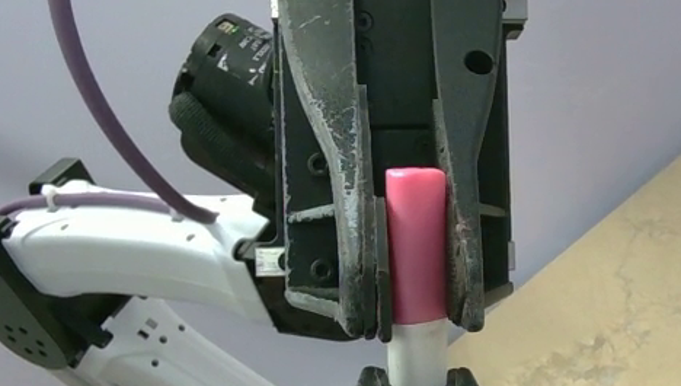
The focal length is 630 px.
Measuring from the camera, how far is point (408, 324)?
11.2cm

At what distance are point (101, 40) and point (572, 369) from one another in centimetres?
58.3

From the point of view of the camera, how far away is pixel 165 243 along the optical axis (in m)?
0.365

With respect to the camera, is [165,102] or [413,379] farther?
[165,102]

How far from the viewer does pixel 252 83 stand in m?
0.267

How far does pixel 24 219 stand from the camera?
418mm

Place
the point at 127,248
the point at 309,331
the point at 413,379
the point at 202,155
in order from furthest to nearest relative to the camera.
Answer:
1. the point at 127,248
2. the point at 309,331
3. the point at 202,155
4. the point at 413,379

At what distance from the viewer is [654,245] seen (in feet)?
2.081

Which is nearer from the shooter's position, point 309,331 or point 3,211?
point 309,331

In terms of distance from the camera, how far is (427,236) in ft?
0.381

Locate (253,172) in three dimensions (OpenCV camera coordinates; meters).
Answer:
(-0.037, -0.008, 0.289)

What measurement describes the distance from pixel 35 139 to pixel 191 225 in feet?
1.448

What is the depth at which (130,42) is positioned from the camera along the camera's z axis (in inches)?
27.62

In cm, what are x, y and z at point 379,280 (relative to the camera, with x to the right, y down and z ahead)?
(0.7, 1.6, 11.3)

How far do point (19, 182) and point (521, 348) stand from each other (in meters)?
0.578

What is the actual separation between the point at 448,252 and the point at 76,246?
0.330 meters

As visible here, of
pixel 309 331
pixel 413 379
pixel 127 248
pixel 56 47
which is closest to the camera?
pixel 413 379

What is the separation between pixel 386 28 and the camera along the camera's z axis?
178 millimetres

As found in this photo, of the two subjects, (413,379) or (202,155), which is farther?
(202,155)

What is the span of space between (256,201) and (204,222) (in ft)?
0.196

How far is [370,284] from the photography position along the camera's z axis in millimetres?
116

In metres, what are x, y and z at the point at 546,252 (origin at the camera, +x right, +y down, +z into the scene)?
(0.261, 0.075, 0.772)
